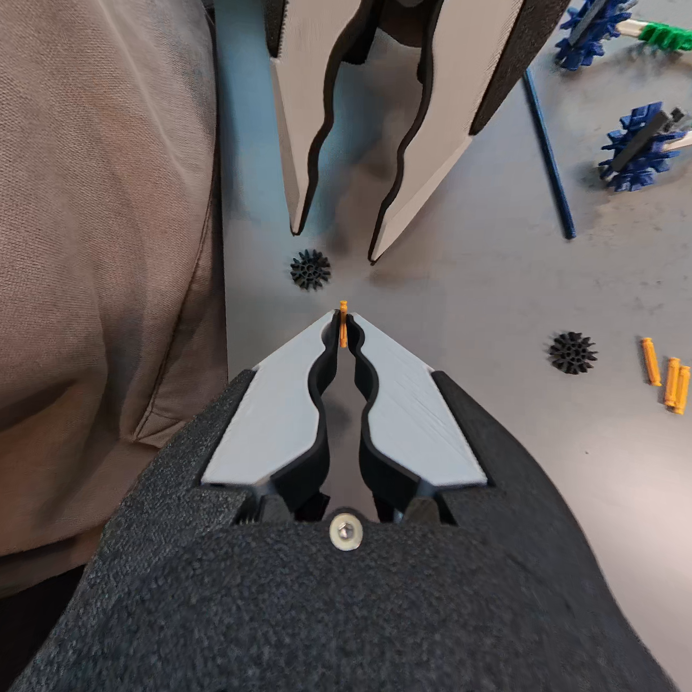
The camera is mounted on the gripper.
Query: How far is the point at column 182, row 131 from where the picture was taken? Tell me briefly.
Result: Roughly 5.7 inches.
Query: Let me check the distance from the point at column 459, row 80 to the point at column 438, row 33. Answer in a sentence.
Result: They're about 0.6 inches apart.
Query: Is the point at column 459, row 80 out past 2 inches from the camera? Yes or no?
Result: yes
Query: Tell me how far into the scene the point at column 438, row 33 sits, measured from the camera. Tell me briefly.
Result: Approximately 3.8 inches.
